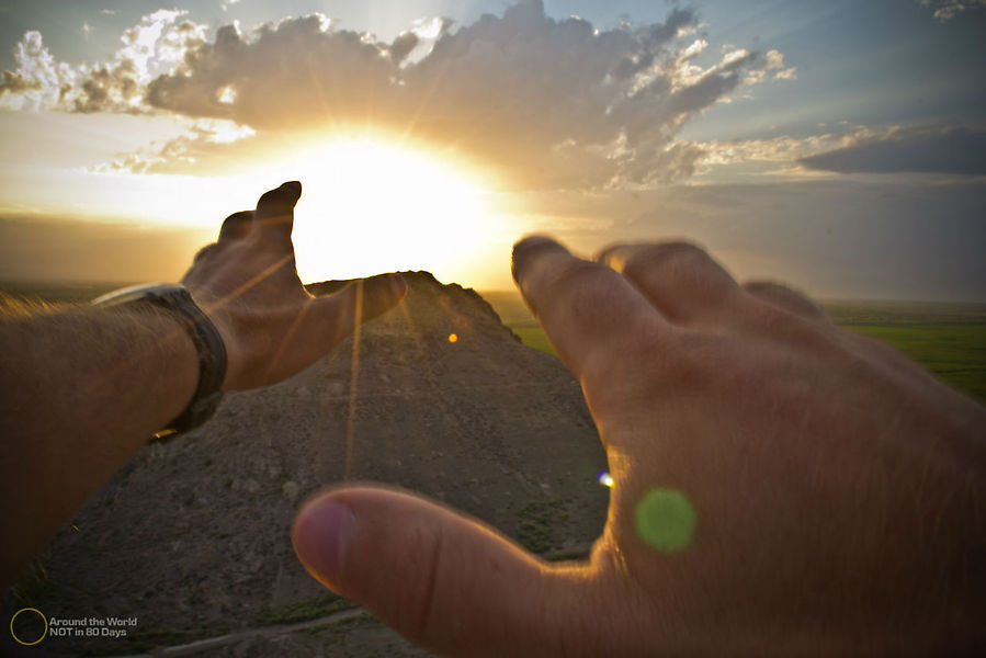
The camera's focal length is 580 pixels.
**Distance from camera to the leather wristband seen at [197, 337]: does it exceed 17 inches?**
No.

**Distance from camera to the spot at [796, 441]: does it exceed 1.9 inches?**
Yes.

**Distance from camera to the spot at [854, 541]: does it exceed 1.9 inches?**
Yes.

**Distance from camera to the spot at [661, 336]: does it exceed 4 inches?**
Yes.

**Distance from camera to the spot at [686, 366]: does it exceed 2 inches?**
Yes.

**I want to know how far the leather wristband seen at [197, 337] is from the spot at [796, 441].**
It's about 21.5 centimeters.

